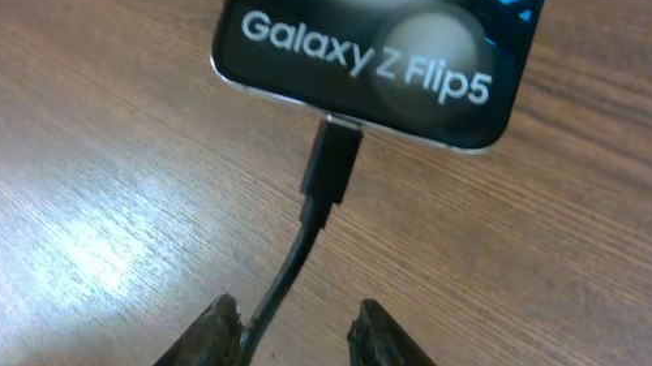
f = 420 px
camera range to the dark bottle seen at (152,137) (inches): dark bottle not visible
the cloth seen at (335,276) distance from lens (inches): not visible
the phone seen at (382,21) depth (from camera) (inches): 3.8
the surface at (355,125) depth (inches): 4.0
